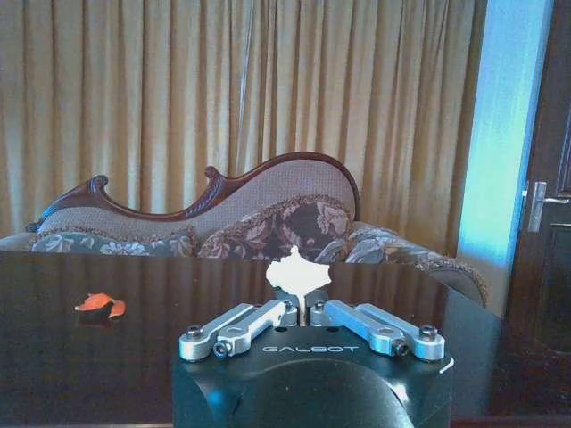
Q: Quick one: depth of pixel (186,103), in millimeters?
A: 2248
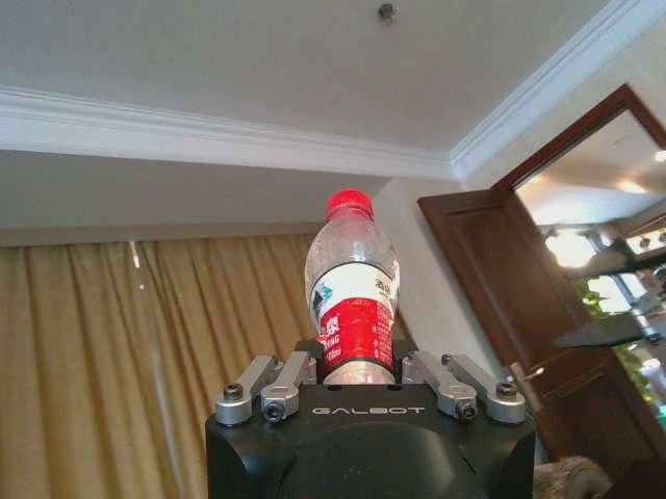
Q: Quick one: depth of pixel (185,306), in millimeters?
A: 1922
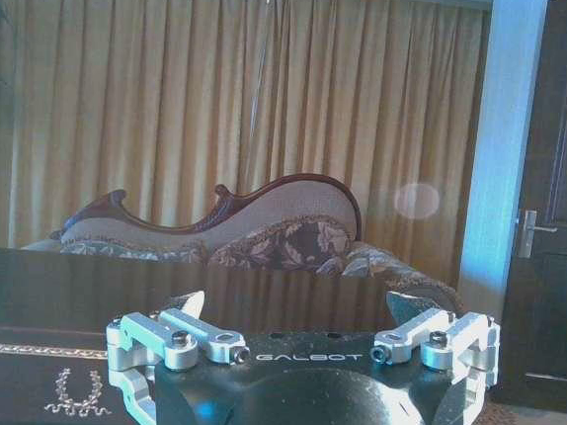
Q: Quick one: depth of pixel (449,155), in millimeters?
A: 2806
